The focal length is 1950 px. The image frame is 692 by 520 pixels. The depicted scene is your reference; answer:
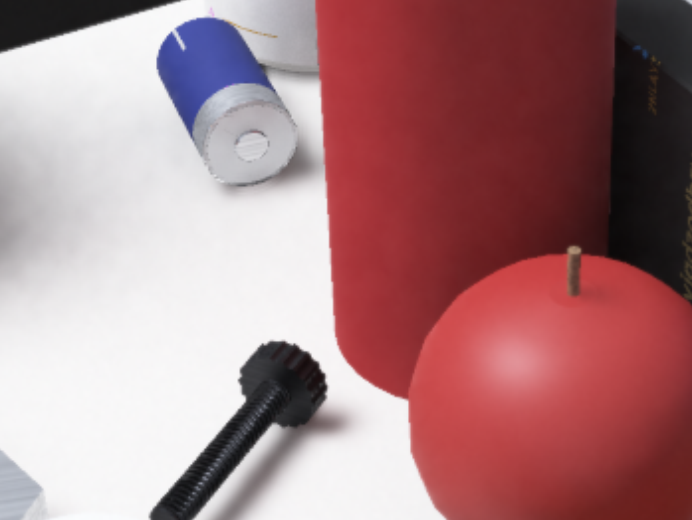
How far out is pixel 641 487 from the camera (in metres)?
0.36

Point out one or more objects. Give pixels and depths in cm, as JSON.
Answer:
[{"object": "bolt", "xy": [272, 399], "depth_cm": 43.2}, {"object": "battery", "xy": [227, 102], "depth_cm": 51.1}]

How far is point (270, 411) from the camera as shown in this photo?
430 mm

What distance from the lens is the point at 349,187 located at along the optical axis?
42.6 centimetres

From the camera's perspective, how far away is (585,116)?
41.2cm
